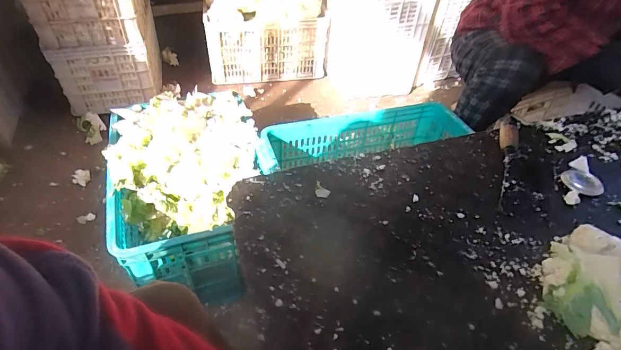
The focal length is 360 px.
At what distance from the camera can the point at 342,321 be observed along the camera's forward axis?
46.5cm

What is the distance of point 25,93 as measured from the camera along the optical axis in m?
1.232

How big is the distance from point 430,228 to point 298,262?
0.225 m

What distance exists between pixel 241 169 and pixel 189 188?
0.433 feet

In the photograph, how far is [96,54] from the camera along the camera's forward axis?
125.1 cm

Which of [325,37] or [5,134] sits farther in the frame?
[325,37]

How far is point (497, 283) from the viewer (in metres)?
0.518

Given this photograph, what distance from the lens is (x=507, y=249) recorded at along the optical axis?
1.842 ft

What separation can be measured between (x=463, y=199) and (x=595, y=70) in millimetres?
806

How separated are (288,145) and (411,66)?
884 mm

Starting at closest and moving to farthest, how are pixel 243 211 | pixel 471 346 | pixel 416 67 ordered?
pixel 471 346 → pixel 243 211 → pixel 416 67

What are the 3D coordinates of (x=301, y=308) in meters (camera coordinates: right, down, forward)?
(-0.014, 0.182, 0.476)

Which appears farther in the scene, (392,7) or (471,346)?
(392,7)

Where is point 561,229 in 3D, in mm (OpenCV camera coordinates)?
(394, 88, 601)

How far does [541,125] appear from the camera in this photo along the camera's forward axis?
839 millimetres

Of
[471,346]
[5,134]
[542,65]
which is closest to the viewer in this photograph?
[471,346]

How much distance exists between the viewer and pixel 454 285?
20.36 inches

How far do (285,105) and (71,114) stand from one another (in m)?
0.848

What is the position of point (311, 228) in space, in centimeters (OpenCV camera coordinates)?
(-0.1, 8.8, 58.0)

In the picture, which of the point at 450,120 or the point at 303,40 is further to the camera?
the point at 303,40

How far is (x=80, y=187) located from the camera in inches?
43.71

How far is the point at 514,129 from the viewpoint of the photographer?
77.4 centimetres

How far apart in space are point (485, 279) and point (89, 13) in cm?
137.9
